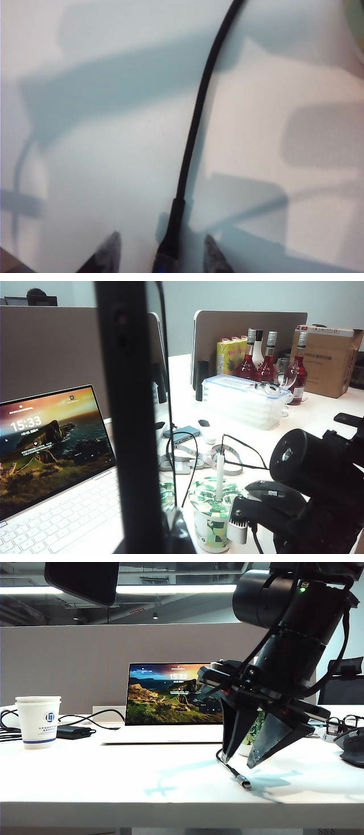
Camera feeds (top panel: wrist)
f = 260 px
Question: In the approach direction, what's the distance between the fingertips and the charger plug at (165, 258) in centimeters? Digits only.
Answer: 0.7

